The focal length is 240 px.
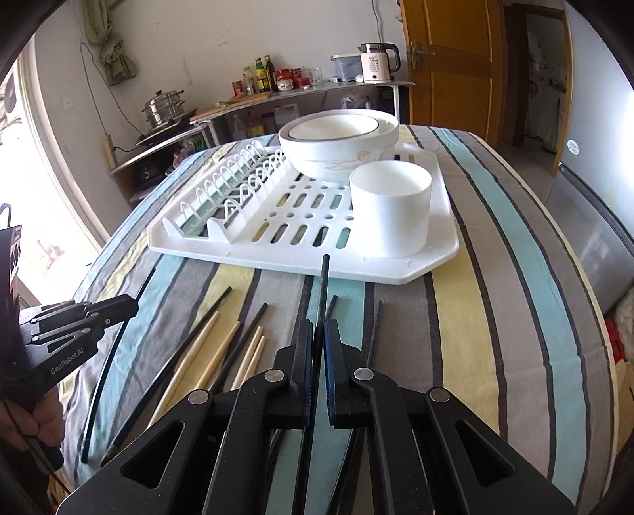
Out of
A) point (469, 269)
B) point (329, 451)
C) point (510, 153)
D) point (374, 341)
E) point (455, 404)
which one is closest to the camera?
point (455, 404)

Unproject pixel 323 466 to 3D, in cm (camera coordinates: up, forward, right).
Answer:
(-12.3, 11.2, 0.5)

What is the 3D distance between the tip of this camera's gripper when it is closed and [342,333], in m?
0.051

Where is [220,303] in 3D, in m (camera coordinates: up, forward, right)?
(-0.034, 0.211, -0.086)

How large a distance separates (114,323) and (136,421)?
0.088m

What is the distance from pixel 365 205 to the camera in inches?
6.85

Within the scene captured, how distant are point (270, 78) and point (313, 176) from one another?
1434mm

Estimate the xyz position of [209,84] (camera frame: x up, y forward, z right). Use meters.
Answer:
(1.210, 1.179, -0.709)

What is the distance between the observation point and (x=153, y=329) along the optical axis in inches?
7.87

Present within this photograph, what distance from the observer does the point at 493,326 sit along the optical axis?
15.2cm

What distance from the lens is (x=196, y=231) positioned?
29.0cm

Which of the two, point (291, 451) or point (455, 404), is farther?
point (291, 451)

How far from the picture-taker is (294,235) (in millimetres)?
248

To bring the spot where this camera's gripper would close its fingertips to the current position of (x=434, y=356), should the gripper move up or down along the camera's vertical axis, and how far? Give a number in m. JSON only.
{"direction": "down", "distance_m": 0.028}

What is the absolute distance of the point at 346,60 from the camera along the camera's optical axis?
3.387 ft

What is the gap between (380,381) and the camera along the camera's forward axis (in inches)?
2.79

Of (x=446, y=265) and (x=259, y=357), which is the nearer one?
(x=259, y=357)

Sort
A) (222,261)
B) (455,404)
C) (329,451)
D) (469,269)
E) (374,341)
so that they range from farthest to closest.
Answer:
(222,261)
(469,269)
(374,341)
(329,451)
(455,404)

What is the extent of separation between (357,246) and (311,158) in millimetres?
113

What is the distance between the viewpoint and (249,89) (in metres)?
1.227

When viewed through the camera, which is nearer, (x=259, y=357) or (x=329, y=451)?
(x=329, y=451)

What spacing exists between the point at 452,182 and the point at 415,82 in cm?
123.5

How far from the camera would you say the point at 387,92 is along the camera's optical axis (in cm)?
121.4

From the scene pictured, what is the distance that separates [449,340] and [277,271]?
0.526 feet

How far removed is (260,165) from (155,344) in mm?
331

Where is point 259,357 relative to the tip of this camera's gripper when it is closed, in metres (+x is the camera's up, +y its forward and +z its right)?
(-0.032, 0.041, -0.042)

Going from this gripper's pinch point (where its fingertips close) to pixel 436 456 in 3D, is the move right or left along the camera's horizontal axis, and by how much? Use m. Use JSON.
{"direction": "right", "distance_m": 0.031}
